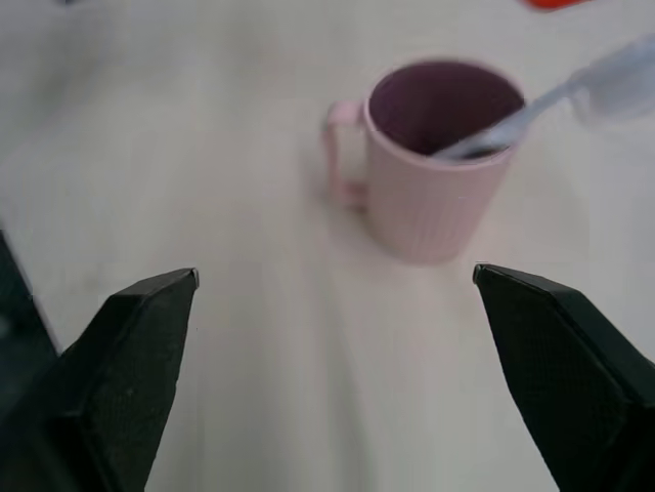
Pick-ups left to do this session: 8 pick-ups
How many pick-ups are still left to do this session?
8 pick-ups
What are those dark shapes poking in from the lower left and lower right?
black gripper fingers
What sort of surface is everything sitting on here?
a plain, whitish surface
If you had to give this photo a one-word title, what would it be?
Mug
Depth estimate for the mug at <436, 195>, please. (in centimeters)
Around 21.1 centimeters
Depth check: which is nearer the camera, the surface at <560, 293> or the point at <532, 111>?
The surface at <560, 293>
